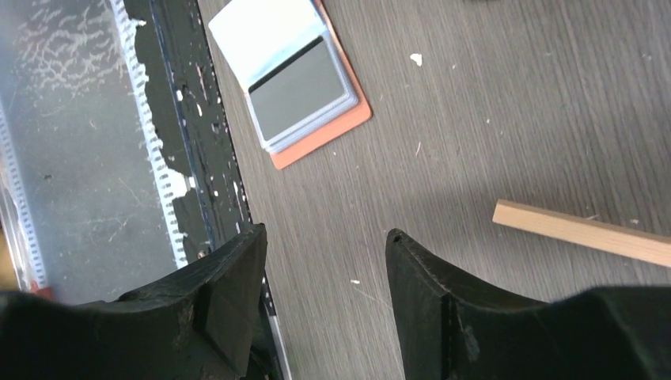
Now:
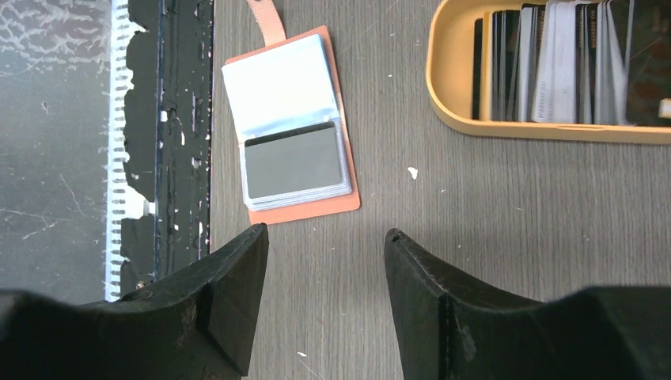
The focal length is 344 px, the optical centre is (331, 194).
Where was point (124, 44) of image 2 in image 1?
[132, 43]
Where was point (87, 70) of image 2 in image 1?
[112, 79]
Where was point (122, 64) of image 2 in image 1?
[135, 62]
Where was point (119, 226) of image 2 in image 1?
[172, 208]
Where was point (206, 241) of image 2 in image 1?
[244, 198]
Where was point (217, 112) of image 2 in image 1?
[220, 72]
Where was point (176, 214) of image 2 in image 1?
[213, 182]
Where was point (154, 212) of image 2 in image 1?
[195, 185]
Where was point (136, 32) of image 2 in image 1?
[137, 28]
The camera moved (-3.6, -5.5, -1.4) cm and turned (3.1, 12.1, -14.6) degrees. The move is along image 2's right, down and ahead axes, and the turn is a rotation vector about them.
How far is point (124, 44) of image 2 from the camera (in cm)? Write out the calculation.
In image 1: (132, 43)
Lens distortion: small
Without the rotation = (132, 43) rotated by (-3.1, -12.1, 14.6) degrees = (80, -16)
Shift in y = -16 − 44 = -60 px
Pixels from centre = -16 − 194 = -210 px
Depth = (focal length × move down − pixels from centre × move ahead) ÷ shift = (344 × (-5.5) − (-210) × (-1.4)) ÷ (-60) = (-1892 − 294) ÷ (-60) = -2186 ÷ (-60) = 36.4 cm
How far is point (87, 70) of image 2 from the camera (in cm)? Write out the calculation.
In image 1: (112, 79)
Lens distortion: small
Without the rotation = (112, 79) rotated by (-3.1, -12.1, 14.6) degrees = (42, 13)
Shift in y = 13 − 70 = -57 px
Pixels from centre = 13 − 194 = -181 px
Depth = (focal length × move down − pixels from centre × move ahead) ÷ shift = (344 × (-5.5) − (-181) × (-1.4)) ÷ (-57) = (-1892 − 253.4) ÷ (-57) = -2145.4 ÷ (-57) = 37.6 cm
